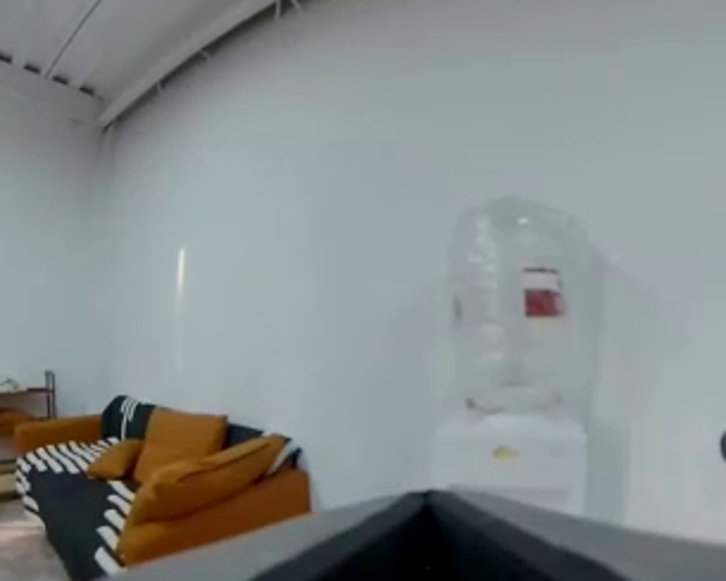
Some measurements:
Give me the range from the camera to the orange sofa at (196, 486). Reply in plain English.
From the lens, the orange sofa at (196, 486) is about 92.4 cm away.
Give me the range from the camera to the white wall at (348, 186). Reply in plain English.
From the lens, the white wall at (348, 186) is about 134.6 cm away.
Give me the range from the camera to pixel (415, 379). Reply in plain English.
From the lens, pixel (415, 379) is about 111.7 cm away.
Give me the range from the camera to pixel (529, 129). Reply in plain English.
From the lens, pixel (529, 129) is about 102.2 cm away.
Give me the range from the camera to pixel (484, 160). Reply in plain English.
From the lens, pixel (484, 160) is about 108.7 cm away.
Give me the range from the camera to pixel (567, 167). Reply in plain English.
From the lens, pixel (567, 167) is about 95.2 cm away.
